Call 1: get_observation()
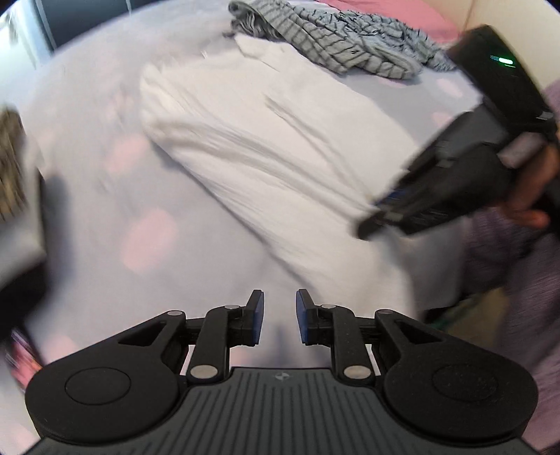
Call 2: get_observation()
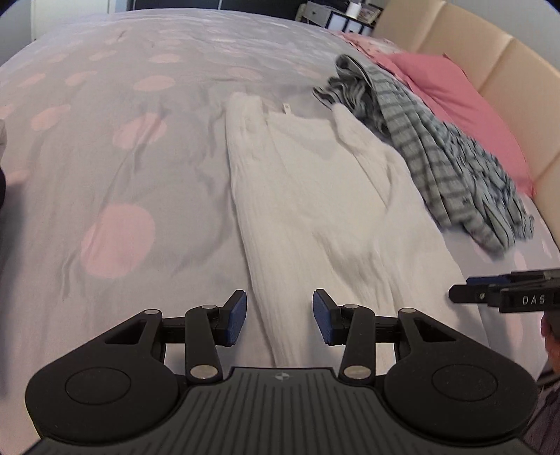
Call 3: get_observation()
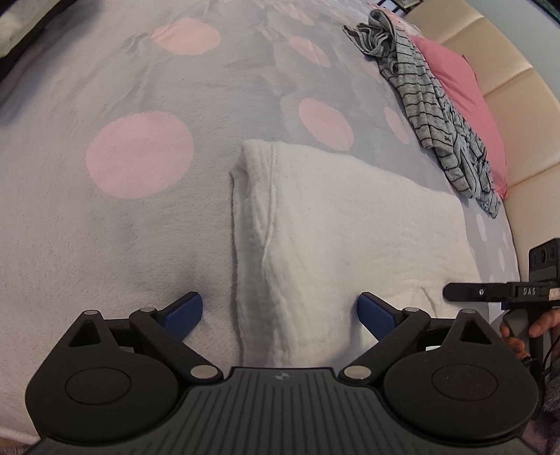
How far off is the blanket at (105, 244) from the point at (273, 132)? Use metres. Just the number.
0.157
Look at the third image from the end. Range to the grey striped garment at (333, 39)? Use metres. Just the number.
0.399
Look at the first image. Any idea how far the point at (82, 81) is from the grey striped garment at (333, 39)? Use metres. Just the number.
0.650
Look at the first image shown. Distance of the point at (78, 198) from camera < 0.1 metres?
No
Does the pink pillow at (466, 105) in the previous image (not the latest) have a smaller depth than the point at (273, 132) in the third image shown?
No
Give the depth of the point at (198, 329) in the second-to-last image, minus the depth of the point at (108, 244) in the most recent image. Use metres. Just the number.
-0.040
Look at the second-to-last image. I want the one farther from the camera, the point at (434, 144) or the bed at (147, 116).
point at (434, 144)
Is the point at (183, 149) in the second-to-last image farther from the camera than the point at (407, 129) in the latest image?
No
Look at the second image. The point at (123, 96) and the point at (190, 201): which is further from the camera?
point at (123, 96)
